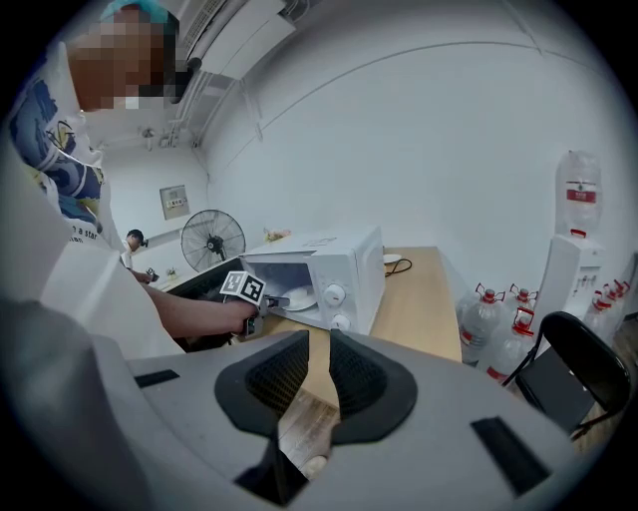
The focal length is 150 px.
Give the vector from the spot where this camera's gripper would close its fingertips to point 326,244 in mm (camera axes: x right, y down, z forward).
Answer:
(21, -78, 234)

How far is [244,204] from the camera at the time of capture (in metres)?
1.774

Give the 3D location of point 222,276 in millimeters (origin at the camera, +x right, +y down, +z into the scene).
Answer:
(-321, 71, 443)

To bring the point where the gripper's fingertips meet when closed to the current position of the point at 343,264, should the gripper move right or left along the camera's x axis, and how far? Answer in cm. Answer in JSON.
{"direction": "right", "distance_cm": 4.6}

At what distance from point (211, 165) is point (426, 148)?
2952mm

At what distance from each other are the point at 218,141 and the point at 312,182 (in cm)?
196.8

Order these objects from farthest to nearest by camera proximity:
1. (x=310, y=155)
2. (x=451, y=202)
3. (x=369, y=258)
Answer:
(x=310, y=155), (x=451, y=202), (x=369, y=258)

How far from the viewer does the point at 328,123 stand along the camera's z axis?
36.50 inches

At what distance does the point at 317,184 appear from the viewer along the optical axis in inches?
45.45

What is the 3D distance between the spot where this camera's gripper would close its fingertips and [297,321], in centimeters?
40.5

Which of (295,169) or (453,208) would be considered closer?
(453,208)

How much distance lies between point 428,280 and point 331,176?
958 mm

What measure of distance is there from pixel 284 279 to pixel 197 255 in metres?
1.387

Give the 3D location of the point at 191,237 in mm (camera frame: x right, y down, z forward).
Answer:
(-1373, -194, 1321)

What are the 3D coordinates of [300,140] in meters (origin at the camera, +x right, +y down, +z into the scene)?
(-0.169, -0.975, 1.095)

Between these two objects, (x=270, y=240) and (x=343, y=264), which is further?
(x=270, y=240)

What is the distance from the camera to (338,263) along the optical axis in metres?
0.260

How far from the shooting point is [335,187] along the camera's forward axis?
1.085 m

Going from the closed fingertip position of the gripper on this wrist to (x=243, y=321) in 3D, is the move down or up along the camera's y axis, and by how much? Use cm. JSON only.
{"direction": "down", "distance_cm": 10.9}

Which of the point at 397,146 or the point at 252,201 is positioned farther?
the point at 252,201

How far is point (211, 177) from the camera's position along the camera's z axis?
2107mm

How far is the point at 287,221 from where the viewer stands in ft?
4.799

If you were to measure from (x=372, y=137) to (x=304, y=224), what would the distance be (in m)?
0.880

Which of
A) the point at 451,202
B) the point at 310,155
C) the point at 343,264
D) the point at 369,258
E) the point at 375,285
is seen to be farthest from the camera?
the point at 310,155

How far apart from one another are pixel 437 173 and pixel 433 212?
0.774ft

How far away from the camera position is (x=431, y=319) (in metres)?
0.337

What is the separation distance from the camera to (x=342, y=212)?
112.1cm
